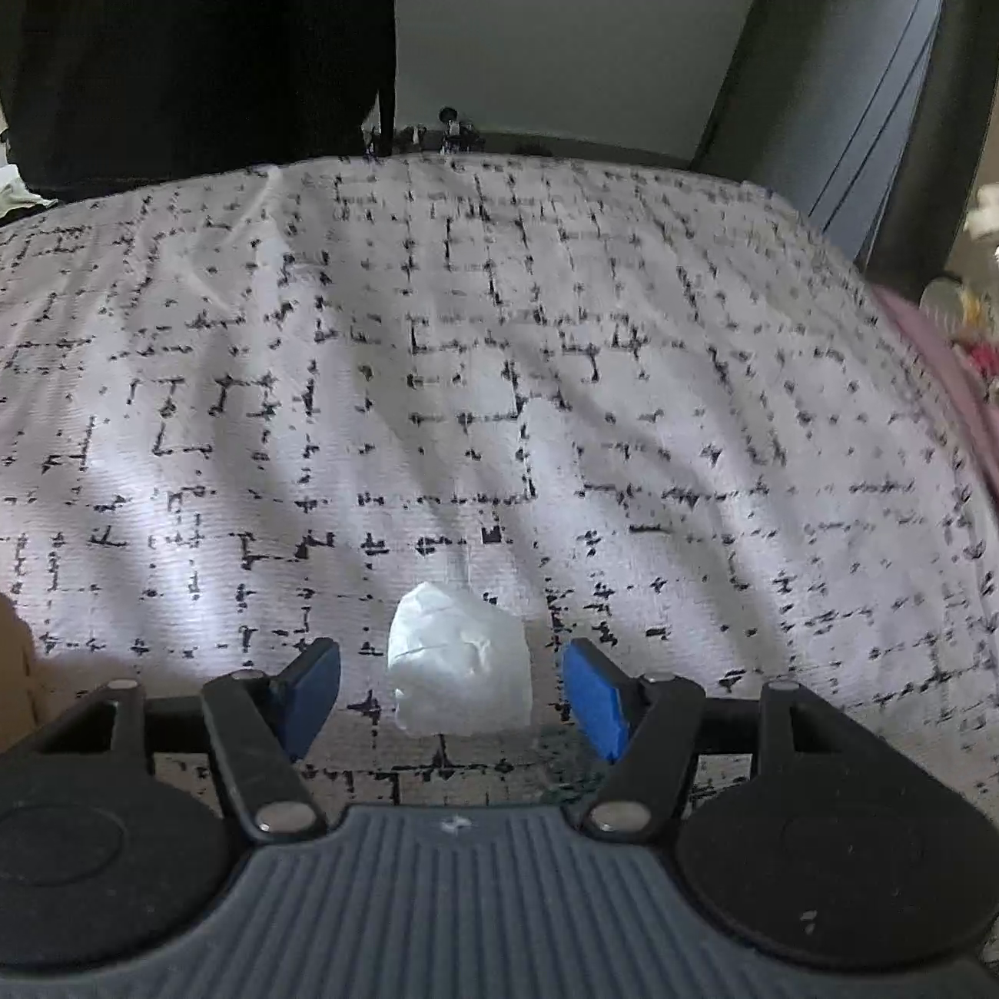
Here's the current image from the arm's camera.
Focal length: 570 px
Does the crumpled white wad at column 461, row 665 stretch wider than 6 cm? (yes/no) No.
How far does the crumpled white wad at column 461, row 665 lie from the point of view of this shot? Around 16 cm.
